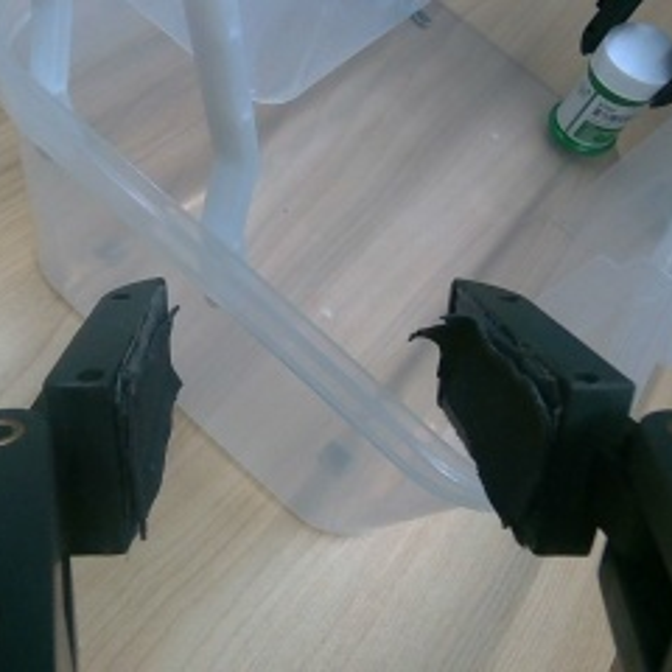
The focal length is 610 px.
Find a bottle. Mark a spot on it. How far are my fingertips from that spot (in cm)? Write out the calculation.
Where the fingertips would meet: pixel (290, 309), depth ~ 10.8 cm
Bottle: pixel (611, 85), depth ~ 29.9 cm
Ahead = object depth - fingertip depth = 29.9 - 10.8 = 19.1 cm
Right of the fingertips ~ 16.8 cm
Down from the fingertips ~ -12.0 cm
Total distance = sqrt(ahead**2 + right**2 + down**2) = sqrt(19.1**2 + 16.8**2 + (-12.0)**2) = 28.1 cm
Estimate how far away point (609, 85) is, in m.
0.299
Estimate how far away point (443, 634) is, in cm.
21.7
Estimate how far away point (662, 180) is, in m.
0.248
